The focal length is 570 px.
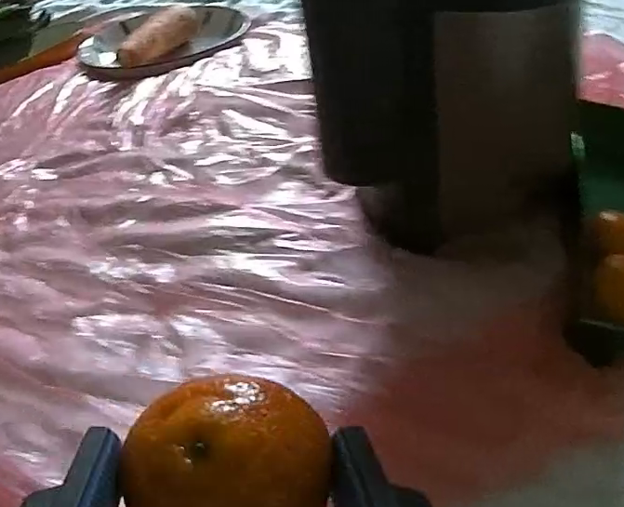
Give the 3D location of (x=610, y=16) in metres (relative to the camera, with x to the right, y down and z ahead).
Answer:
(0.380, -0.294, 0.600)

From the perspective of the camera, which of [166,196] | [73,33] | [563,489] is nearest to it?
[563,489]

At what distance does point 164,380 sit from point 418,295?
0.127 m

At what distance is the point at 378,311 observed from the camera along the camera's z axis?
26.8 cm

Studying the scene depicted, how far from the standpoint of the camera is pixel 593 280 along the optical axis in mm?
247

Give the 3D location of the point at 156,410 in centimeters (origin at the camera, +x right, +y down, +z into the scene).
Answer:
(-3.0, 3.1, 10.6)

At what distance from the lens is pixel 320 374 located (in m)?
0.234

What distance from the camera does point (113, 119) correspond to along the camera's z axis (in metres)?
0.452

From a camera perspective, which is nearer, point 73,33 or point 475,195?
point 475,195

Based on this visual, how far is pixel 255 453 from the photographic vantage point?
98 mm

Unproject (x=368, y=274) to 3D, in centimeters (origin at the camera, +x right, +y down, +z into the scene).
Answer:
(2.9, 1.1, 29.0)

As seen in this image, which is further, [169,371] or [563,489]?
[169,371]

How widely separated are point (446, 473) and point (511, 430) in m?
0.034

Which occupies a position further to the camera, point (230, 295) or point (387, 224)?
point (387, 224)

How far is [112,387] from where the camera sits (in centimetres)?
22.6

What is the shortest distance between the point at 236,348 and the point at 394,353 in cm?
6.9

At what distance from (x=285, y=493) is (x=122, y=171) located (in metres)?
0.333

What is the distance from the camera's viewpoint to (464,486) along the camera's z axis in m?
0.185

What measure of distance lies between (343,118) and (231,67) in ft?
0.981

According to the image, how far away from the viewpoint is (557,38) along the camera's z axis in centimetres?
24.6

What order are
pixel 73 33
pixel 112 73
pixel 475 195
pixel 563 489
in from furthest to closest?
1. pixel 73 33
2. pixel 112 73
3. pixel 475 195
4. pixel 563 489

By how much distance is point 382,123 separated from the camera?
0.786ft

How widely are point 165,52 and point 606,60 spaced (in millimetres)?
444
